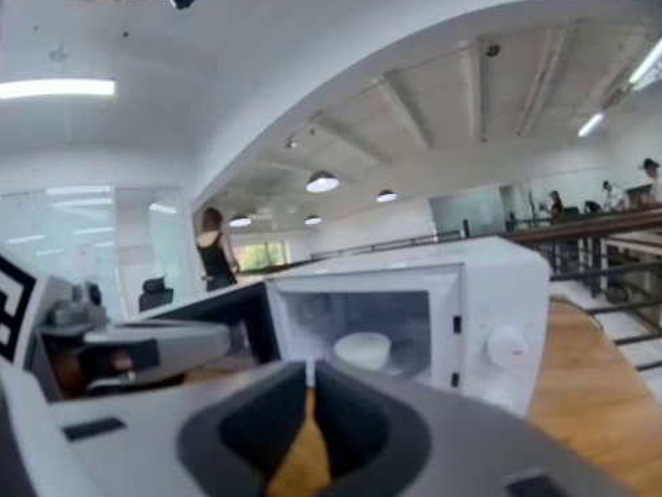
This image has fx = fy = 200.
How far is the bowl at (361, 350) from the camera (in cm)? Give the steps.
Physical span ≈ 9.8 cm
Edge pixels: (335, 344), (389, 354)
Span in the image = √((389 − 335)² + (354 − 344)²) = 55 px
Depth = focal length × physical span / span in the image = 200 × 9.8 / 55 = 35.6 cm
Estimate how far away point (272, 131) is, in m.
1.53
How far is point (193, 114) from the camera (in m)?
2.46
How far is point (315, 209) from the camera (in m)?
5.95
